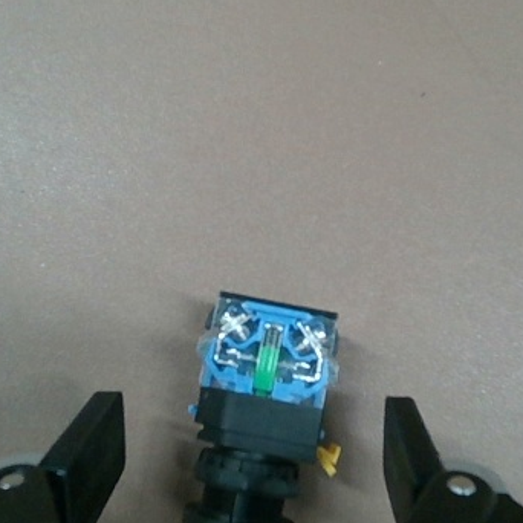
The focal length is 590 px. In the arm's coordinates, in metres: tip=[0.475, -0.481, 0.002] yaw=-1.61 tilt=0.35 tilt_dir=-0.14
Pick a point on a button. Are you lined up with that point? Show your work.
Button: pixel (263, 406)
Where the gripper would land: (253, 444)
Gap right in the image ~ 0.004 m
Gap up in the image ~ 0.011 m
Image right, in the arm's axes = (cos(yaw), sin(yaw)) = (cos(-1.61), sin(-1.61)) = (-0.039, -0.999)
Image up, in the arm's axes = (-sin(yaw), cos(yaw)) = (0.999, -0.039)
Move = gap right * image right + gap up * image up = 0.004 * (-0.039, -0.999) + 0.011 * (0.999, -0.039) = (0.011, -0.004) m
Target = tip + move = (0.475, -0.481) + (0.011, -0.004) = (0.486, -0.485) m
Distance to move = sqrt(0.011**2 + (-0.004)**2) = 0.012 m
Lined up (within 0.02 m)? 0.012 < 0.02, so yes
